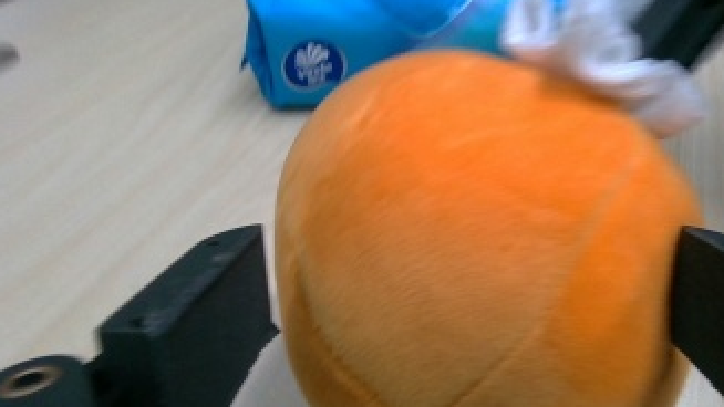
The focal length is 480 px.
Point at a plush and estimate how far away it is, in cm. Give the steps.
Location: (485, 209)
Opposite edges: (275, 266), (671, 266)
Span in pixels = 671 - 275 = 396 px
True span ~ 7.4 cm
Depth = focal length * true span / span in pixels = 480 * 7.4 / 396 = 9.0 cm
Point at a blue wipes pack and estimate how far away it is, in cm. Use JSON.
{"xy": [348, 7], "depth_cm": 26.1}
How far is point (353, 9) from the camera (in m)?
0.261
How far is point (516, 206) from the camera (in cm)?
8.9
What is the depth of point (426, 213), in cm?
8.0
